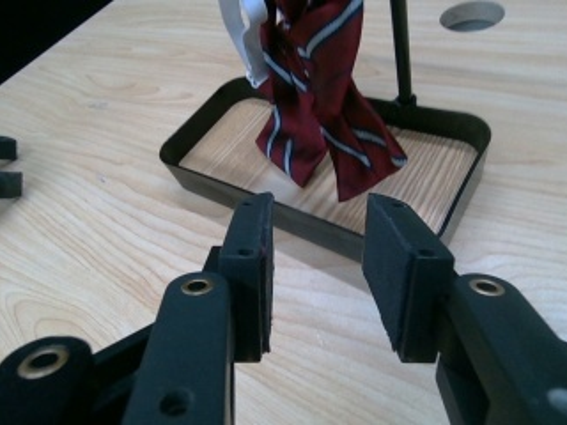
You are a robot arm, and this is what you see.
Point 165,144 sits 28 centimetres from the camera.
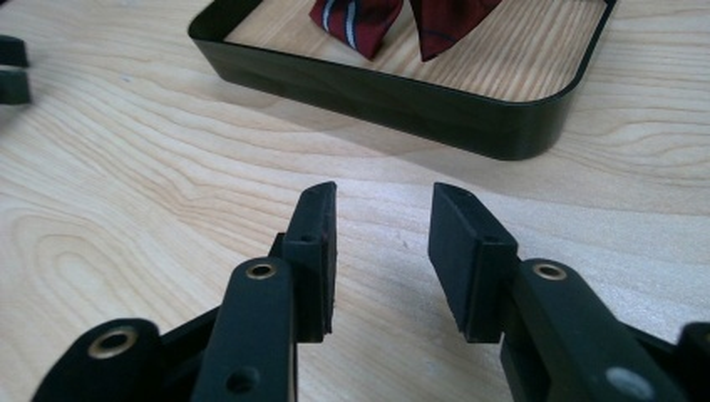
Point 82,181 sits 20 centimetres from the camera.
